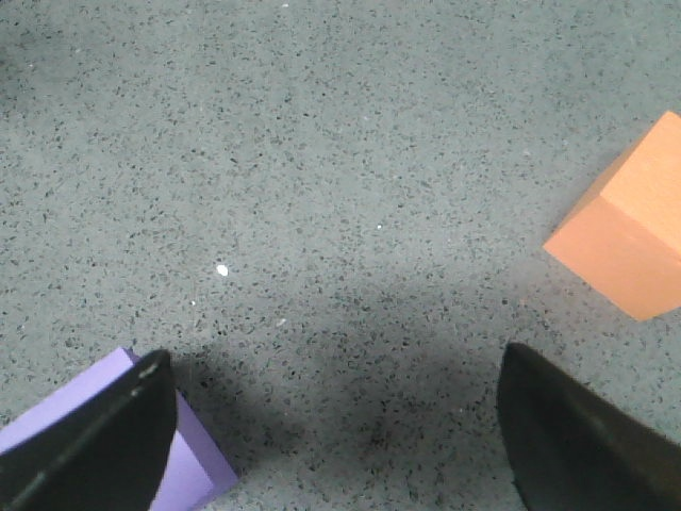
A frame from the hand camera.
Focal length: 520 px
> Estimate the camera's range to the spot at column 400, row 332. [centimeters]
Around 25.6 cm.
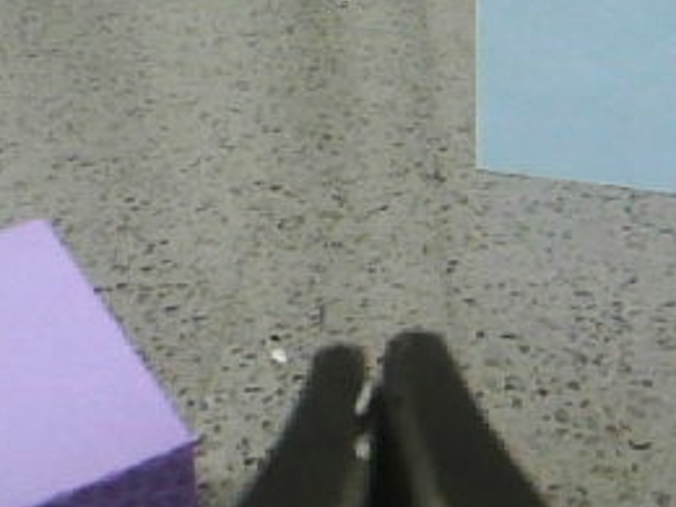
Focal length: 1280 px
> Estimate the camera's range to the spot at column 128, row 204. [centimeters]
Around 32.2 cm.
